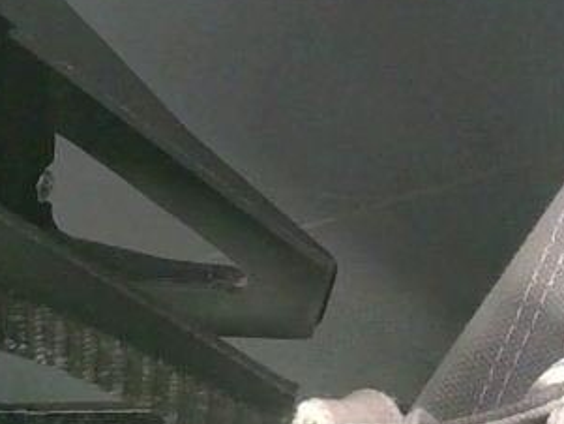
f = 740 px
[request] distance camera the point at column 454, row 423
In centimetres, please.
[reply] 10.3 centimetres.
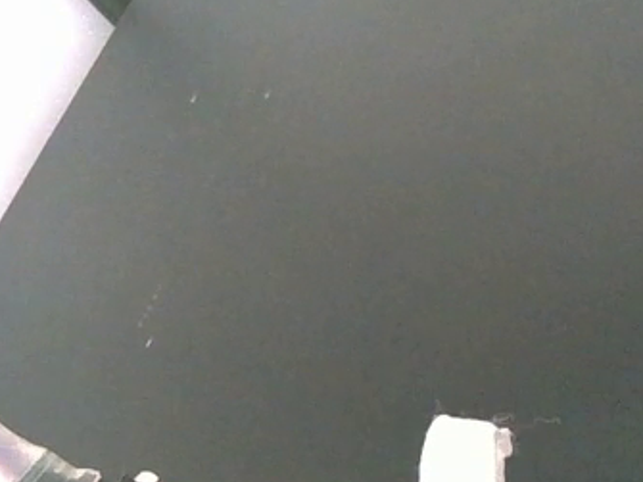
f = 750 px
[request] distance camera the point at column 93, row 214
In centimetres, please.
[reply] 62.5 centimetres.
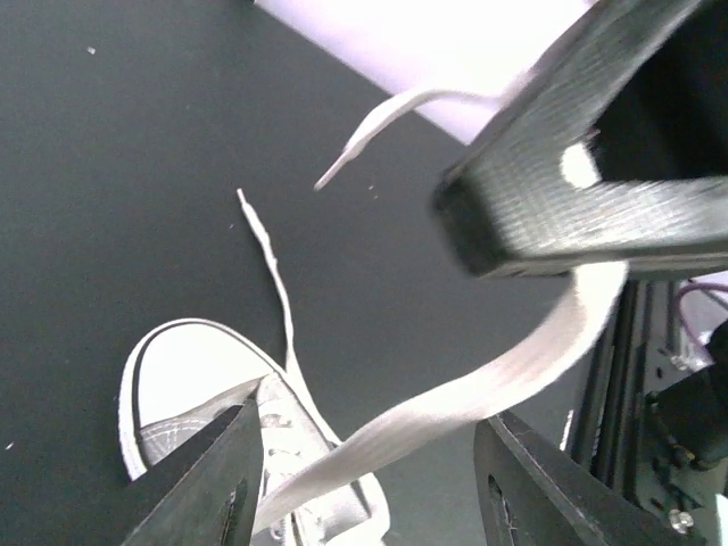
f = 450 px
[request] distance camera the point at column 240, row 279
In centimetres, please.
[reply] 32.5 centimetres.
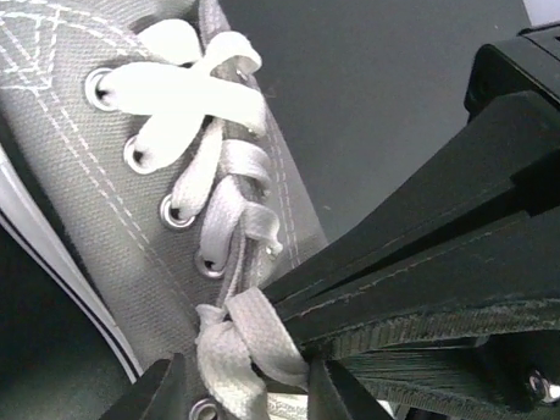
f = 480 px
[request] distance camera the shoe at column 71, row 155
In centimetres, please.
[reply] 9.6 centimetres.
